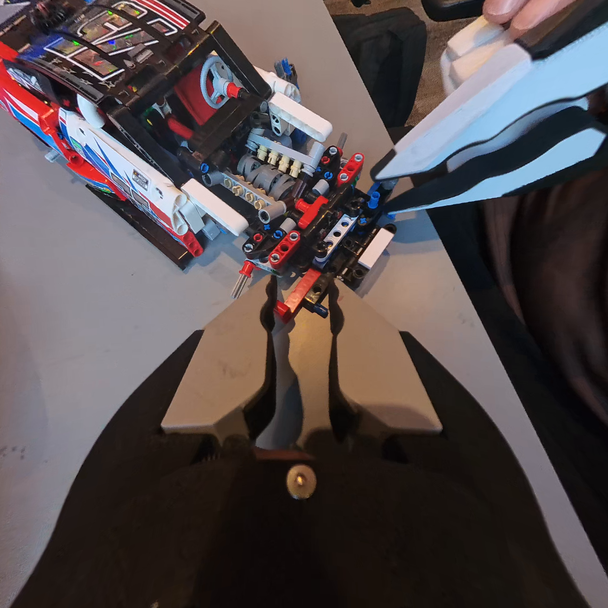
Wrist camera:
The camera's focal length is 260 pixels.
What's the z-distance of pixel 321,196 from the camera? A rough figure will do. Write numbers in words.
fifteen centimetres

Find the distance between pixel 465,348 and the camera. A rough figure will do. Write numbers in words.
fifteen centimetres

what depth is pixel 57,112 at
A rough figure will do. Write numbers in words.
fourteen centimetres

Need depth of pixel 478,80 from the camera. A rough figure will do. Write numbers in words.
ten centimetres

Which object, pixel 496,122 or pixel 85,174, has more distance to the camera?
pixel 85,174

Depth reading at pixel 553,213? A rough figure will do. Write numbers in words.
twenty-one centimetres

